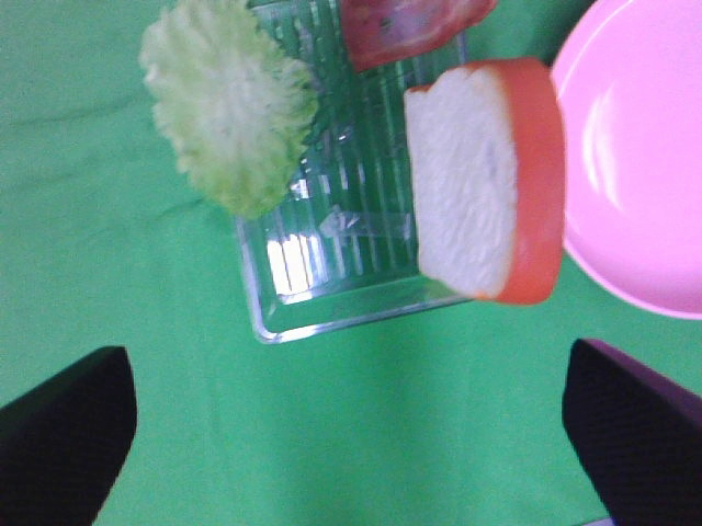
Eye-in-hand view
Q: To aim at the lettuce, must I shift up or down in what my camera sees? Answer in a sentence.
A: Pointing the TCP at the lettuce means moving it in the image up.
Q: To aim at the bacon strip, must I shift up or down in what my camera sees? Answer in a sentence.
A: Pointing the TCP at the bacon strip means moving it in the image up.
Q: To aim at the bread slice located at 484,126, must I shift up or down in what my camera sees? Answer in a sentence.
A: Pointing the TCP at the bread slice means moving it in the image up.
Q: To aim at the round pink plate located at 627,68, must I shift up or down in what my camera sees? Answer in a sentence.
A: Pointing the TCP at the round pink plate means moving it in the image up.
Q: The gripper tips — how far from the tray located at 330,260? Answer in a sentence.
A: The distance from the fingertips to the tray located at 330,260 is 21.4 centimetres.
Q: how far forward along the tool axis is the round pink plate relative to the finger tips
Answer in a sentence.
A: Along the tool axis, the round pink plate sits beyond the tool tip by 22.8 centimetres.
